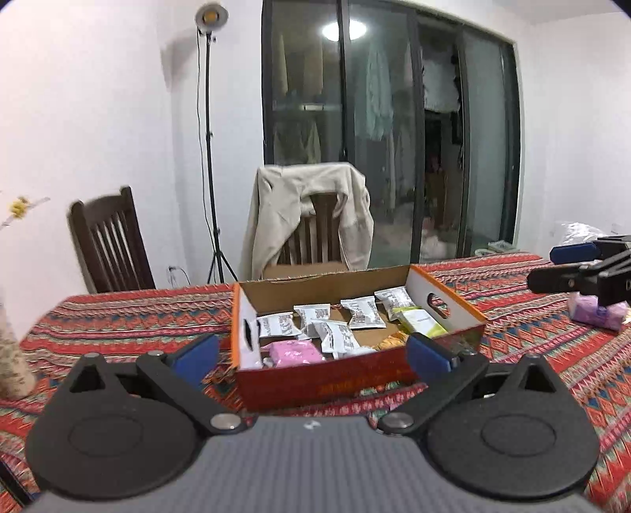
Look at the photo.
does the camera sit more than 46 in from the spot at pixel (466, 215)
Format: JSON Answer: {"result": true}
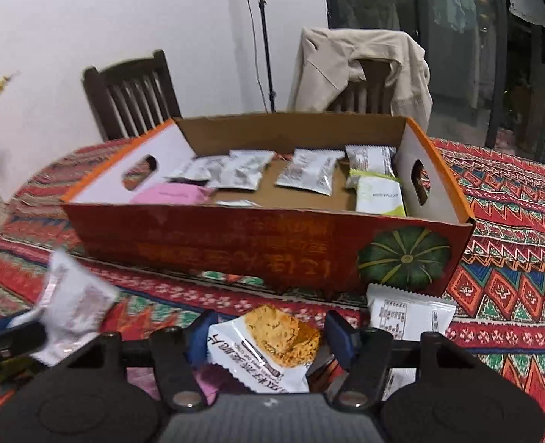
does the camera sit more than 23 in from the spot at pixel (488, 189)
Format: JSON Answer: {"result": false}
